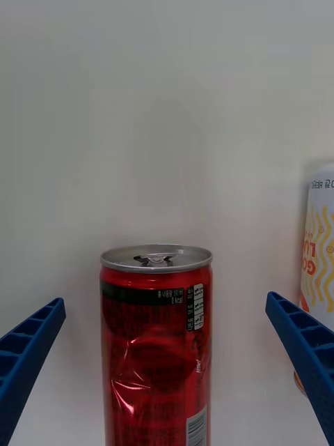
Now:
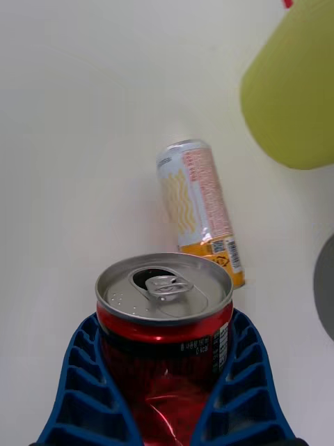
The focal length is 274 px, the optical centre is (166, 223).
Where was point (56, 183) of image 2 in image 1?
[149, 168]
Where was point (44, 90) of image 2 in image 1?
[166, 0]
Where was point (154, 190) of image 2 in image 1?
[286, 212]
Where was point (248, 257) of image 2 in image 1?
out of view
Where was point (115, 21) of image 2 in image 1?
out of view
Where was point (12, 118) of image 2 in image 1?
[106, 40]
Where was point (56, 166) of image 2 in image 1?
[155, 139]
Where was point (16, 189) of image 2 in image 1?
[88, 163]
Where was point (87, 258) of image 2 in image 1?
hidden
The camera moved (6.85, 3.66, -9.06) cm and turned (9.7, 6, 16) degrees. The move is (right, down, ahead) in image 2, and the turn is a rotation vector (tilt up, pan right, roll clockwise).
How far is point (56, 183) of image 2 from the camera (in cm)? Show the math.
Same point in image 1: (149, 168)
Lens distortion: small
Without the rotation = (149, 168) rotated by (-9.7, -6, -16) degrees = (113, 225)
Parallax in x = 113 - 56 = 57 px
Pixels from centre = 113 - 166 = -53 px
Depth = (focal length * move right - pixels from centre * move ahead) / parallax = (274 * 6.85 - (-53) * (-9.06)) / 57 = (1876.9 - 480.18) / 57 = 1396.72 / 57 = 24.5 cm
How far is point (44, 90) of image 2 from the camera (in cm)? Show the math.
Same point in image 1: (166, 0)
Lens distortion: small
Without the rotation = (166, 0) rotated by (-9.7, -6, -16) degrees = (89, 76)
Parallax in x = 89 - 44 = 45 px
Pixels from centre = 89 - 166 = -77 px
Depth = (focal length * move right - pixels from centre * move ahead) / parallax = (274 * 6.85 - (-77) * (-9.06)) / 45 = (1876.9 - 697.62) / 45 = 1179.28 / 45 = 26.2 cm
